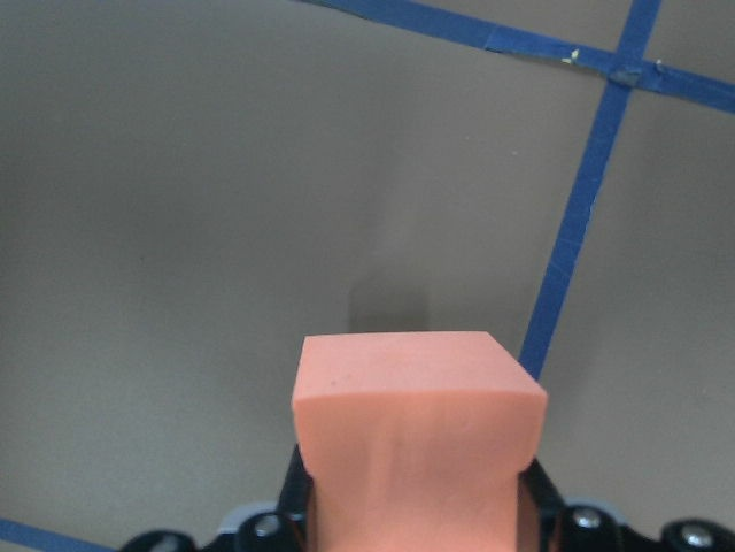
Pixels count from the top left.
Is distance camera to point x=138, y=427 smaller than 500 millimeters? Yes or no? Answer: Yes
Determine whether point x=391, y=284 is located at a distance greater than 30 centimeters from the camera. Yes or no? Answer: No
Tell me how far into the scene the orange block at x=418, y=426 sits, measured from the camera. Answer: Approx. 12.6 centimeters
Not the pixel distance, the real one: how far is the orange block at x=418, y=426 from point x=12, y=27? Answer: Approx. 20.9 centimeters
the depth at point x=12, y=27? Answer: Approx. 20.0 centimeters
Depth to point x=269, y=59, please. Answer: Approx. 19.7 centimeters
